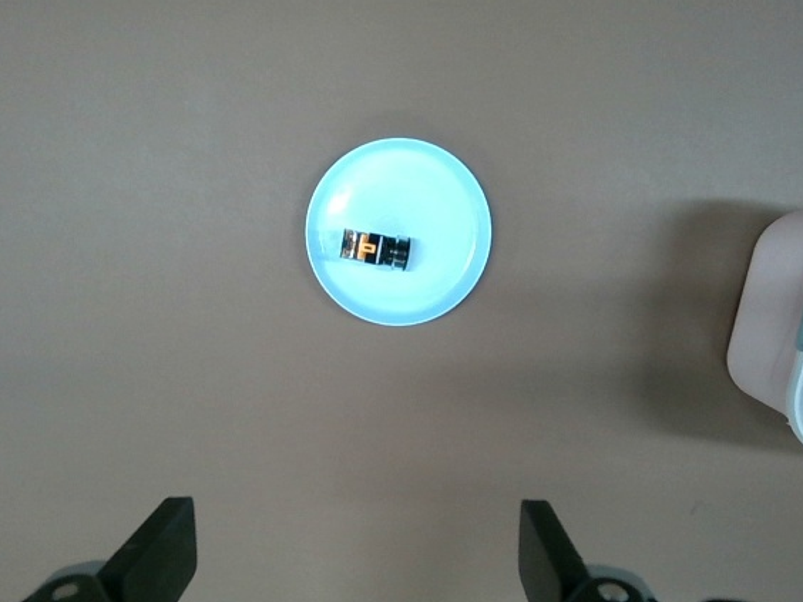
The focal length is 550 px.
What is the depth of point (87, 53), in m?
0.540
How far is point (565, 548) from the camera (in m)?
0.122
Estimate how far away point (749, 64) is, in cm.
54.5
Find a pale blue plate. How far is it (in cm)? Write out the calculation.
Pixel: (395, 187)
Edge pixels: (398, 138), (398, 325)
Span in pixels = 325 − 138 = 187 px
Actual span ≈ 18.6 cm
Depth = focal length × actual span ÷ span in pixels = 550 × 18.6 ÷ 187 = 54.7 cm
